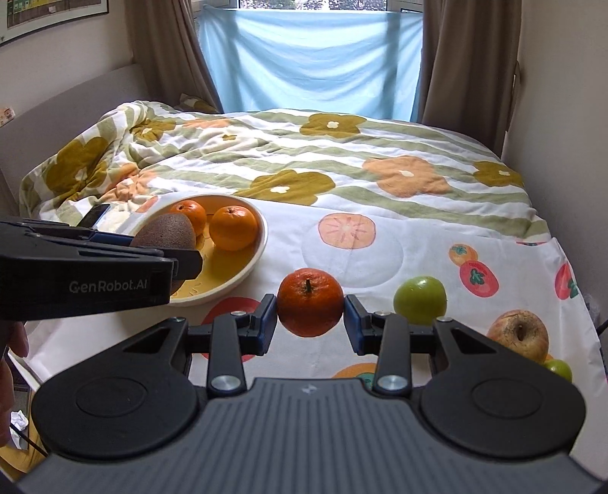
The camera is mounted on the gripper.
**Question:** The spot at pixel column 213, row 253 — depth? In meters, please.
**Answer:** around 0.350 m

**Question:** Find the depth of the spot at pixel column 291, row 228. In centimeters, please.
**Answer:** around 39.9 cm

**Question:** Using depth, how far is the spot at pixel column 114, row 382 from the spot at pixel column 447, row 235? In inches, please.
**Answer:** around 16.6 in

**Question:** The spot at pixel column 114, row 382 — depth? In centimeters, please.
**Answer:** around 4.8 cm

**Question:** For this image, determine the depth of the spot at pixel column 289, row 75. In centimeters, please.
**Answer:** around 145.7 cm

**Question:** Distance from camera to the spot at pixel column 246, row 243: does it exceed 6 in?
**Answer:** yes

